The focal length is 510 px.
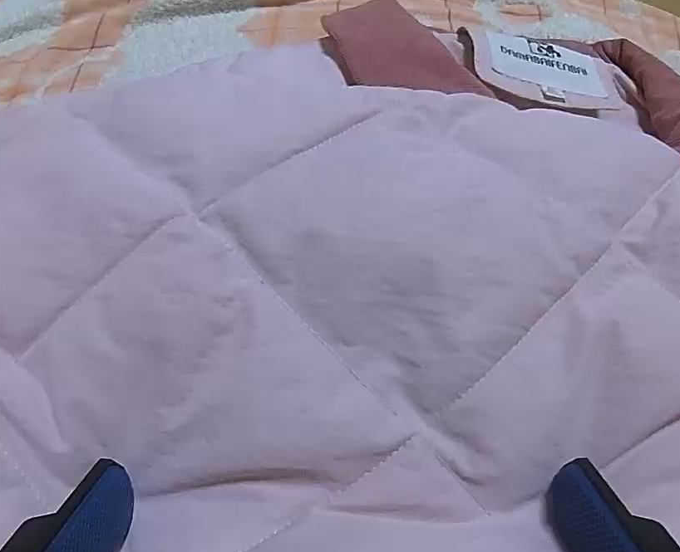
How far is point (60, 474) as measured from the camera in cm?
8.9

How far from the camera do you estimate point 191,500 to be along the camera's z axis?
9.3 centimetres

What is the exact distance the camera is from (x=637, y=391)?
0.10m

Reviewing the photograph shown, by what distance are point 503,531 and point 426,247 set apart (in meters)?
0.06

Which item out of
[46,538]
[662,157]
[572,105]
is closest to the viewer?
[46,538]

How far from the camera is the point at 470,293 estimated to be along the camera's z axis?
0.11m

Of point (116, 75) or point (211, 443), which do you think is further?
point (116, 75)

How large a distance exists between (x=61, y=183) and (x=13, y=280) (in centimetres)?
2.9

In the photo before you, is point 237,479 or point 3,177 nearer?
point 237,479

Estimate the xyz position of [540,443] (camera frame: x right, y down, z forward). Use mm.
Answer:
(43, 35, 99)

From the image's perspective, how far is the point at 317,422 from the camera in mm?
98

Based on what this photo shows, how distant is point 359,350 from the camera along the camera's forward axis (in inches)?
4.16

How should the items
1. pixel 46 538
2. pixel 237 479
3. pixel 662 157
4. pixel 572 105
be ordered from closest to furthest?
pixel 46 538
pixel 237 479
pixel 662 157
pixel 572 105

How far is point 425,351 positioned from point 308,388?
2.5cm

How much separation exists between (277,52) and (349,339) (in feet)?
0.57

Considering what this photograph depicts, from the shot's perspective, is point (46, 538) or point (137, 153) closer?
point (46, 538)

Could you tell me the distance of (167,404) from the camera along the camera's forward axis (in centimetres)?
9.8

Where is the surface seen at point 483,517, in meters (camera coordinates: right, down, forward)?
(0.030, 0.049, 0.093)

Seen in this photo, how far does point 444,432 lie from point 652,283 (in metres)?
0.07

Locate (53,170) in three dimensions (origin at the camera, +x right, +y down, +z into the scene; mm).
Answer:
(-76, -30, 119)

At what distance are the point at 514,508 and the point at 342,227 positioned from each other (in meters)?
0.07

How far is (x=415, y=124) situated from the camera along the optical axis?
0.456ft

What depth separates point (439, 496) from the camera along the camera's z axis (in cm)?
9.4
